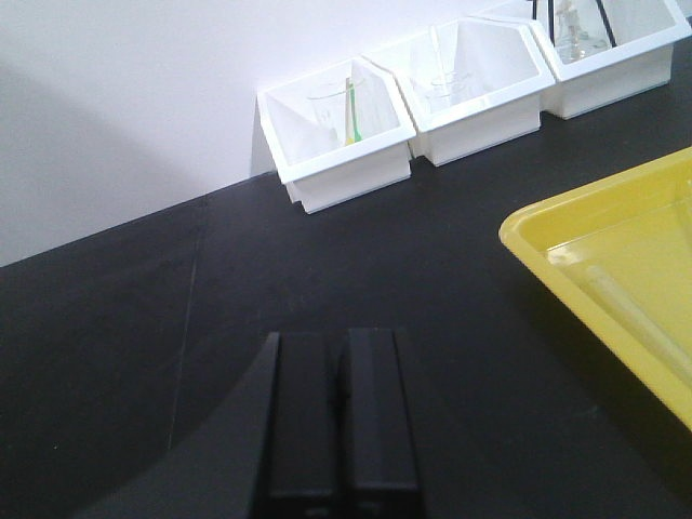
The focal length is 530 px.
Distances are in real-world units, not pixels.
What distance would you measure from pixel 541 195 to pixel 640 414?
0.256 m

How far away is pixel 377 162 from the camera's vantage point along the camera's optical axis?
0.595 meters

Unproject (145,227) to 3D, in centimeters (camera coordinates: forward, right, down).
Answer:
(74.4, -26.5, -1.2)

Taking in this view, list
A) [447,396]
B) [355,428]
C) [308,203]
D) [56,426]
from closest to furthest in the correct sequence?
[355,428] < [447,396] < [56,426] < [308,203]

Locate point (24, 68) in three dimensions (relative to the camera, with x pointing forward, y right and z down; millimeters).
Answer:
(688, -399, -214)

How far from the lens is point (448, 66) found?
76.6 cm

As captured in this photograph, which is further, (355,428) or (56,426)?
(56,426)

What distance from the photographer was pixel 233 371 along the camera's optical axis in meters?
0.407

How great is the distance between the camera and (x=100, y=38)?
68.9 cm

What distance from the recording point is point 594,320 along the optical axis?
11.63 inches

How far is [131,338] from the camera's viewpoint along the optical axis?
19.53 inches

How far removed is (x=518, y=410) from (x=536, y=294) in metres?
0.103

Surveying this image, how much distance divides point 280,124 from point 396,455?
666 mm

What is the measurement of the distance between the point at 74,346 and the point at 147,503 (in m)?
0.513

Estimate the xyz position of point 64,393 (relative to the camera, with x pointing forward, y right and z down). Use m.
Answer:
(0.452, -0.229, 0.132)

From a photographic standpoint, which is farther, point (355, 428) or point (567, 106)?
point (567, 106)

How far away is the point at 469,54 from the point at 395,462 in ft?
2.398

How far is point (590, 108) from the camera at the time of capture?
2.026 feet

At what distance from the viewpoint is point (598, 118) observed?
595 mm

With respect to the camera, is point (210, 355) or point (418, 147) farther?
point (418, 147)

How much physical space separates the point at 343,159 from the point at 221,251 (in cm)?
17.2

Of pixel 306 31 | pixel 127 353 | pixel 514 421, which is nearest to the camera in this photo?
pixel 514 421

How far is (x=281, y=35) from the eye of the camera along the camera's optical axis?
28.54 inches
